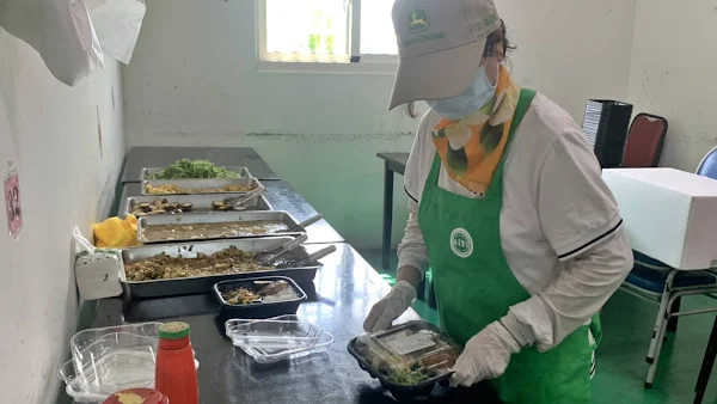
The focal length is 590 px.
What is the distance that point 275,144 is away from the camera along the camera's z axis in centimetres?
389

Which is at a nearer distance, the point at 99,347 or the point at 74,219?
the point at 99,347

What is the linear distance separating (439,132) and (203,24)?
2.64 m

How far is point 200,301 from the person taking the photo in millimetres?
1505

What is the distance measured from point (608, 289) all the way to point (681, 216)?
1.47 metres

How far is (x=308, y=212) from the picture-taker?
2.33 metres

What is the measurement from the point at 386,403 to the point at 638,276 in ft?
6.60

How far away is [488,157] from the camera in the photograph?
1.23 metres

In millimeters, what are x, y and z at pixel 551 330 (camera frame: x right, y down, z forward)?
(376, 250, 1154)

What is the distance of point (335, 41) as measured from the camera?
390 cm

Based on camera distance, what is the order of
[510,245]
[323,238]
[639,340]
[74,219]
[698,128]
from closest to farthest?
[510,245] → [74,219] → [323,238] → [639,340] → [698,128]

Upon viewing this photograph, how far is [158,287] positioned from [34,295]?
478 mm

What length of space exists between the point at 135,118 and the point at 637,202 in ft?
9.19

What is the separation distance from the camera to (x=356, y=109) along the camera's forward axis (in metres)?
3.98

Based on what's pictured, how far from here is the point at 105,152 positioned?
231 cm

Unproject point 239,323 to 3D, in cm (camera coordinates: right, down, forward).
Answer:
(-27, 28, 136)

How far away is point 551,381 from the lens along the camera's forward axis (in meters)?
1.25

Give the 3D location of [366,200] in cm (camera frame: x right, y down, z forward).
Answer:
(5, -1, 419)

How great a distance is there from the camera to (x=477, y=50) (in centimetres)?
117

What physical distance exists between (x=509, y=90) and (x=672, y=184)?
1655mm

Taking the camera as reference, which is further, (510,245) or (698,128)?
(698,128)

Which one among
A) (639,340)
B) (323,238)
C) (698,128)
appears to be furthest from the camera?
(698,128)
